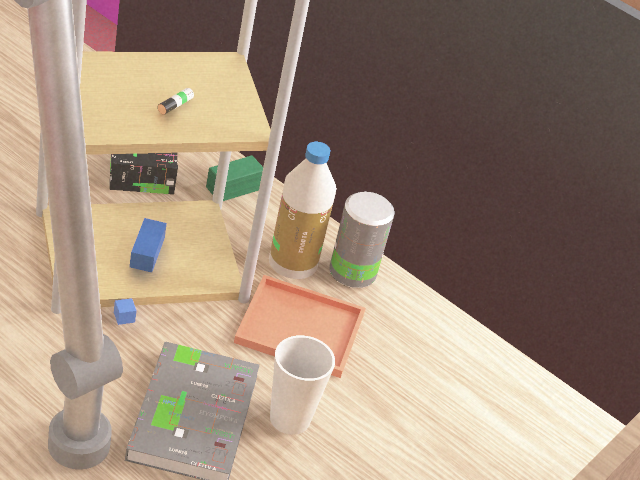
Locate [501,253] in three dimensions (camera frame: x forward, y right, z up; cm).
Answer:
(215.6, 28.5, -2.1)

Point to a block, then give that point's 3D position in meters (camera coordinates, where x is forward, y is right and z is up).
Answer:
[125, 311], at (1.713, -0.243, -0.089)

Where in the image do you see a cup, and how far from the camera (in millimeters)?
[295, 391], 1579 millimeters

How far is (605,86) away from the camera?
189.5 cm

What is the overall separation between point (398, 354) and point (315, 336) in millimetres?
110

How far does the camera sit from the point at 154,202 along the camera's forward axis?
6.192ft

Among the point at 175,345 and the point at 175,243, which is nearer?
the point at 175,345

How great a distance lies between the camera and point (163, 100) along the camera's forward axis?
164.5 centimetres

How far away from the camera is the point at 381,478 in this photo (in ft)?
5.303

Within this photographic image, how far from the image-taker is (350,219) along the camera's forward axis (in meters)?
1.780

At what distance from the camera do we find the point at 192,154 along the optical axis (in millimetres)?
2002

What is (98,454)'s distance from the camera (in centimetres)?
154.0

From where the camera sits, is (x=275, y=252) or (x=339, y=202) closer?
(x=275, y=252)

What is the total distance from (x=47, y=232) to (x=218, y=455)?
0.424 meters

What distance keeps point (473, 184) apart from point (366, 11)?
1.035 ft

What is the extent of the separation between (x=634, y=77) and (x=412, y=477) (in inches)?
25.06

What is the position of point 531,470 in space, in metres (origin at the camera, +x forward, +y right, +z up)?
(1.667, 0.257, -0.280)

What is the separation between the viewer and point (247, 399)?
164.1 centimetres

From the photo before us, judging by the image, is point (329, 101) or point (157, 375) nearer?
point (157, 375)
